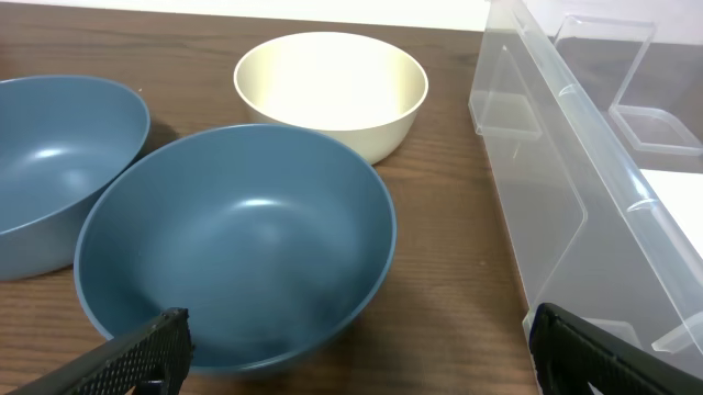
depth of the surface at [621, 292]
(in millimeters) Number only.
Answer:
139
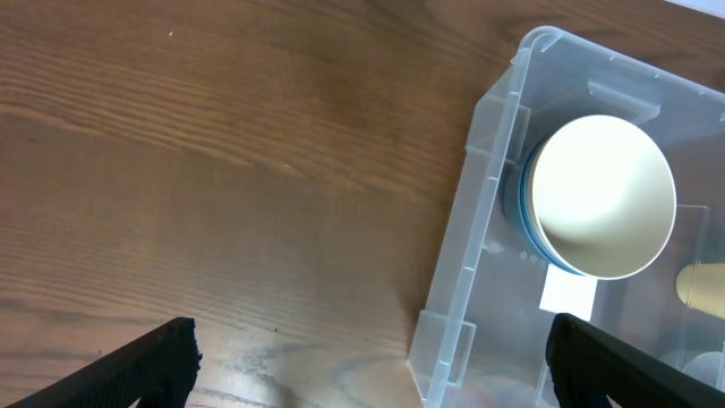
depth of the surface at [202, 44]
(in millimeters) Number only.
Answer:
418
